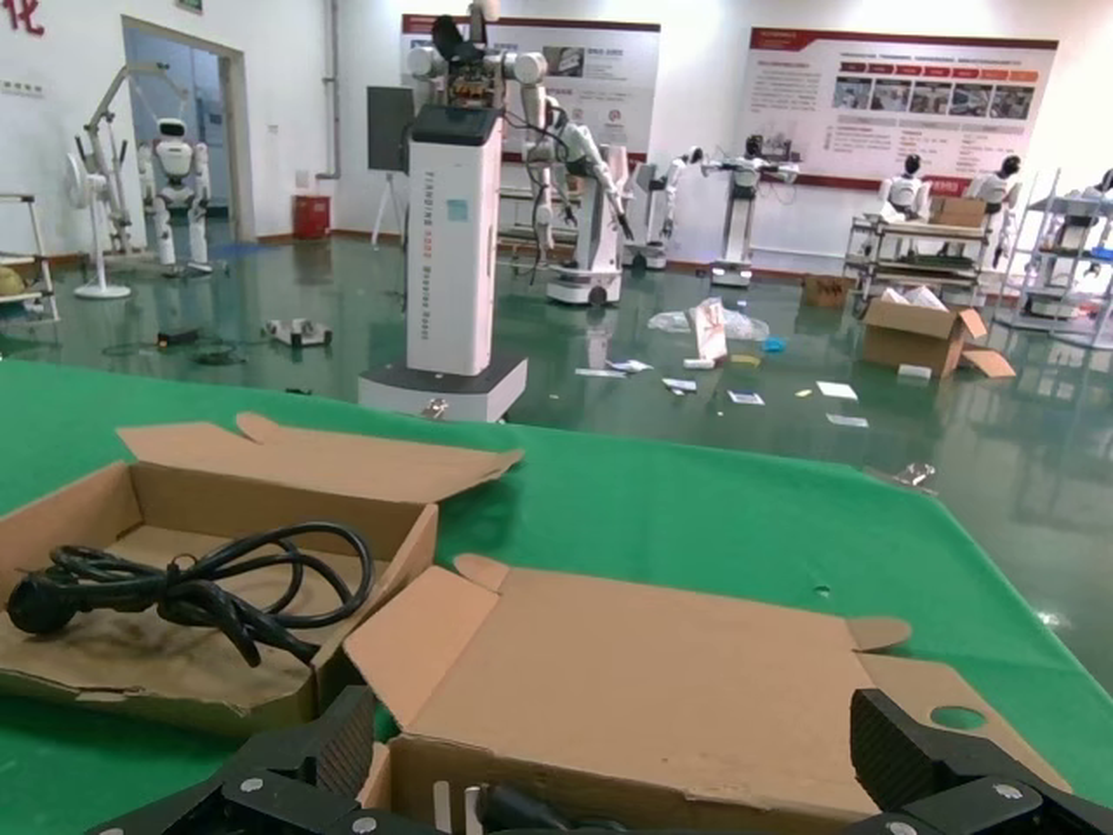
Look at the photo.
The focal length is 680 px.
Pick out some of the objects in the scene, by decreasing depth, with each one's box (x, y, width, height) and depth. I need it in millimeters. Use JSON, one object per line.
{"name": "red box", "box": [294, 195, 36, 45], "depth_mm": 6767}
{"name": "white humanoid robot", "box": [623, 146, 81, 125], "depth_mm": 6711}
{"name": "white humanoid robot", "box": [701, 136, 97, 153], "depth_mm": 6648}
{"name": "wall poster", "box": [402, 14, 259, 146], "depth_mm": 6369}
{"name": "wall poster", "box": [743, 28, 314, 167], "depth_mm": 6211}
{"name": "white humanoid robot", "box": [878, 153, 52, 70], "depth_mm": 6141}
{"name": "white humanoid robot", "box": [963, 155, 58, 115], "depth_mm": 5803}
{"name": "white humanoid robot", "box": [137, 118, 75, 155], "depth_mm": 5519}
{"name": "white humanoid robot", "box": [527, 97, 106, 209], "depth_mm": 5382}
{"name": "white standing fan", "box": [66, 153, 66, 146], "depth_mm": 5049}
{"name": "clear plastic bag", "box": [649, 310, 121, 31], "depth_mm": 5042}
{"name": "open cardboard box", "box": [863, 299, 153, 78], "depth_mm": 4499}
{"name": "white mobile robot", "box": [358, 3, 190, 418], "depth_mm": 2679}
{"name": "open cardboard box", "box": [0, 414, 522, 322], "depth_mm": 514}
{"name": "black power cable", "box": [7, 522, 367, 144], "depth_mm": 395}
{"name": "open cardboard box", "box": [344, 557, 720, 278], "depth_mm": 343}

